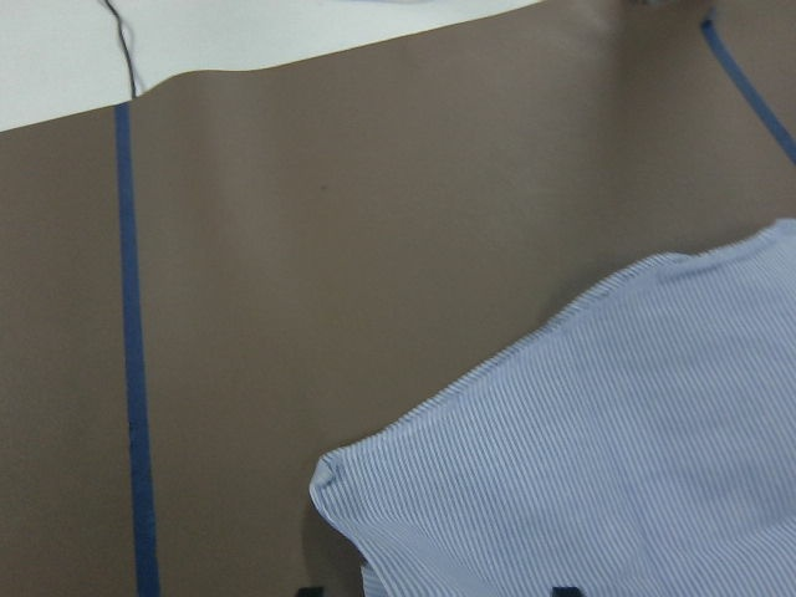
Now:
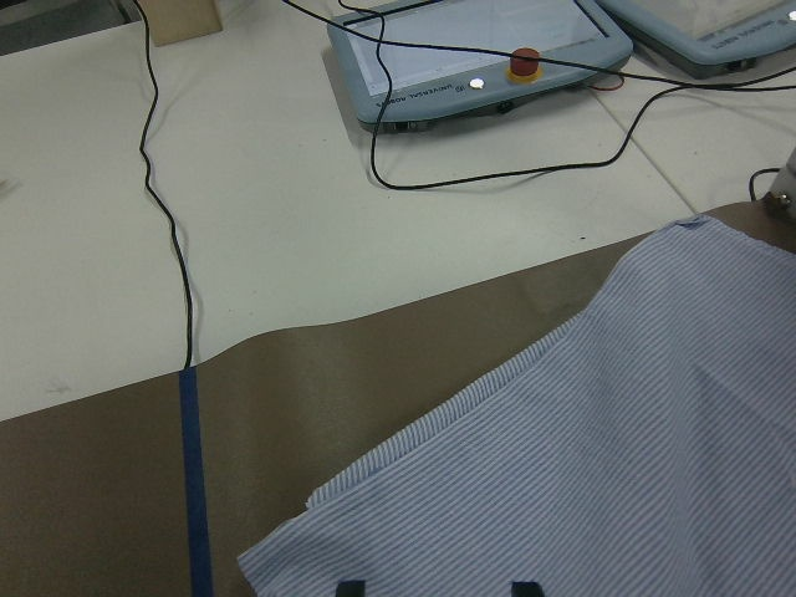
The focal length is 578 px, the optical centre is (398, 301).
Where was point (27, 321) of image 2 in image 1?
out of view
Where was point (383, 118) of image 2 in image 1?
out of view
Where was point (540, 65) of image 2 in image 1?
out of view
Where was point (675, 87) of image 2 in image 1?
out of view
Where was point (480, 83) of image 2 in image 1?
out of view
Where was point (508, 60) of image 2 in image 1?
out of view
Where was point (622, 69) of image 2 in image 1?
out of view
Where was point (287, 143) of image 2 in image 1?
out of view
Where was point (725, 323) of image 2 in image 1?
[559, 75]
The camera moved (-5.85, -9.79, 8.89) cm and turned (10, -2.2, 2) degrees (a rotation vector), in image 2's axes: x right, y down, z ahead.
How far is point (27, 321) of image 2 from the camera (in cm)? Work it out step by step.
Same point in image 1: out of view, so can't triangulate
Depth ≈ 50.5 cm
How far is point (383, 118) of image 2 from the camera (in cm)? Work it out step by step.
Same point in image 1: out of view, so can't triangulate
Depth ≈ 58.0 cm
